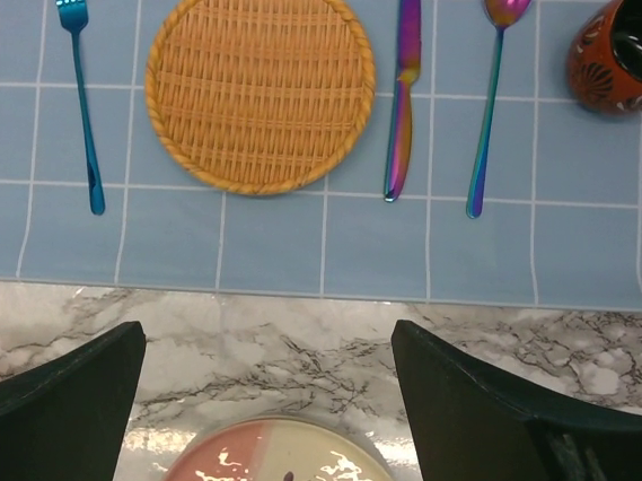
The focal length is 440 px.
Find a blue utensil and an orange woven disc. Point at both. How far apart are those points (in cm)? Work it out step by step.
Blue utensil: at (71, 25), depth: about 37.0 cm
Orange woven disc: at (260, 85), depth: about 35.5 cm
Difference across the image: about 17.0 cm
Depth difference = 37.0 - 35.5 = 1.5 cm
Distance = sqrt(difference across the image^2 + depth difference^2) = sqrt(17.0^2 + 1.5^2) = 17.1 cm
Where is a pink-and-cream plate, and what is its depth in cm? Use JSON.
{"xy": [266, 479], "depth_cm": 33.4}
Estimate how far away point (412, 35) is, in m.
0.353
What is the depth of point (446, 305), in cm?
35.0
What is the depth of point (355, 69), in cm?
34.0
